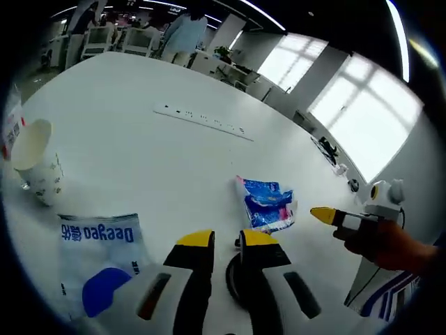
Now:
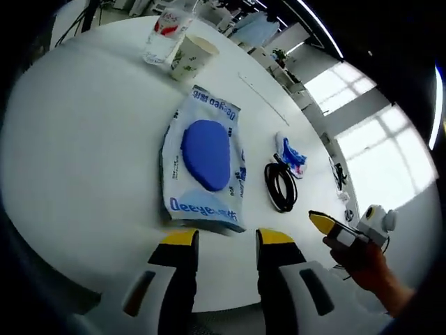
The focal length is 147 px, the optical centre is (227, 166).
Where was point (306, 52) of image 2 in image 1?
[249, 39]
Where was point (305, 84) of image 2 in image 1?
[258, 71]
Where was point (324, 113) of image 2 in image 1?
[287, 91]
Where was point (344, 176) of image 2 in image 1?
[334, 149]
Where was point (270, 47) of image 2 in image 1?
[210, 48]
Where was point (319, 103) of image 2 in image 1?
[279, 83]
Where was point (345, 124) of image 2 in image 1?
[312, 94]
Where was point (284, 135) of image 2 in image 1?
[249, 165]
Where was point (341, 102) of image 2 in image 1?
[299, 73]
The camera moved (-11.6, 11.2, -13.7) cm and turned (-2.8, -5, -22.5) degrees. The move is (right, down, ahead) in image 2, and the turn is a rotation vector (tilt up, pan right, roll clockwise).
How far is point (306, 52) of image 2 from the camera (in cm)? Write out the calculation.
In image 1: (249, 39)
Lens distortion: too large to triangulate
Depth ≈ 393.2 cm
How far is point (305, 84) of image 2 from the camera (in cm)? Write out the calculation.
In image 1: (258, 71)
Lens distortion: too large to triangulate
Depth ≈ 353.1 cm
